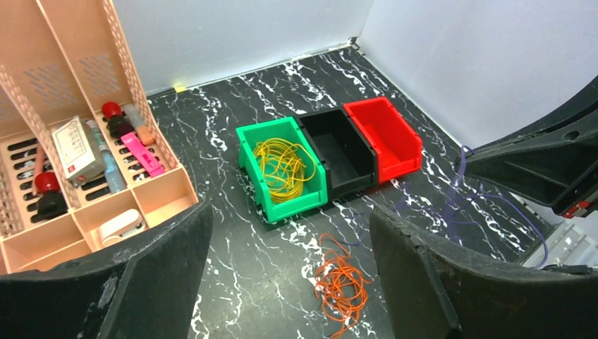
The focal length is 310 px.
Q: From the middle of the image, which direction, right or left, should a sideways sweep go so that it reaches the border having never met the peach slotted organiser at (166, 191)?
A: right
Q: Suppose the peach slotted organiser at (166, 191) and a cup placed at the exact middle of the image trade positions. Which way does the peach slotted organiser at (166, 191) travel, right or left?
A: right
